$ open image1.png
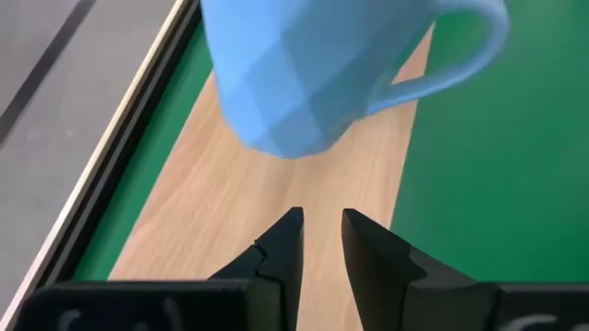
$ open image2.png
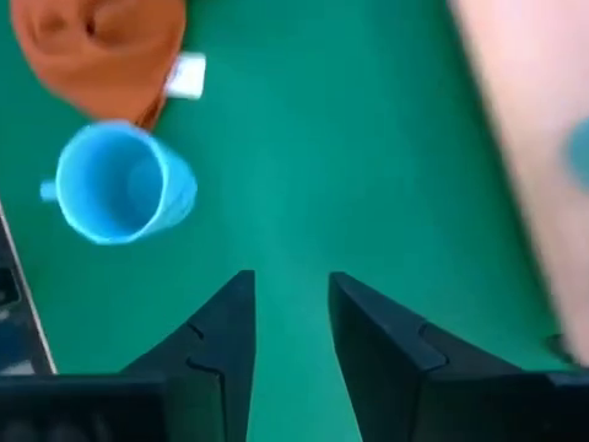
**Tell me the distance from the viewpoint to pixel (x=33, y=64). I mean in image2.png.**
13.7in.

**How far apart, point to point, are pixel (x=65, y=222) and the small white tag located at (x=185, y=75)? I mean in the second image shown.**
7.8in.

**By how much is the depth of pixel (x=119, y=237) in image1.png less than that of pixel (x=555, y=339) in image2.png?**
3.4in.

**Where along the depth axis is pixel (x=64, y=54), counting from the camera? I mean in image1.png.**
54.2in.

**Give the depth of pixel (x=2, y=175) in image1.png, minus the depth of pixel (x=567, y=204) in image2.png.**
33.7in.

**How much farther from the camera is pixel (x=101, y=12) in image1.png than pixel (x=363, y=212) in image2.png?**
42.8in.

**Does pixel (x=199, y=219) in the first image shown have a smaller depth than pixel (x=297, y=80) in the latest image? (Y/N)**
Y.

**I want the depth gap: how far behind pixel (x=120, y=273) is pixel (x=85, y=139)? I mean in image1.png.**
39.2in.

